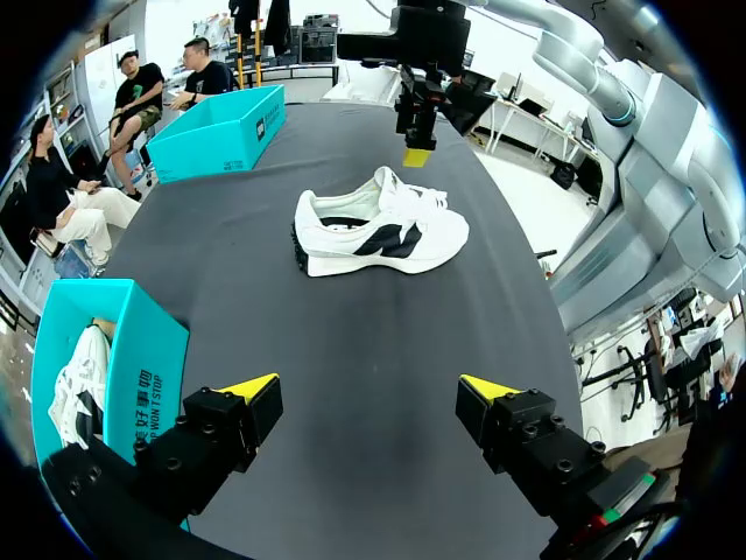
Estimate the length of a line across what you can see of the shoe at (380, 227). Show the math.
Physical size ≈ 14.3 cm
Edges: (378, 168), (382, 265)
Apparent size = √((382 − 378)² + (265 − 168)²) = 97 px
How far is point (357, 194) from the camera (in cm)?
34.3
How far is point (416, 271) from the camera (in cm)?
38.3
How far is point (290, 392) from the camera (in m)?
0.272
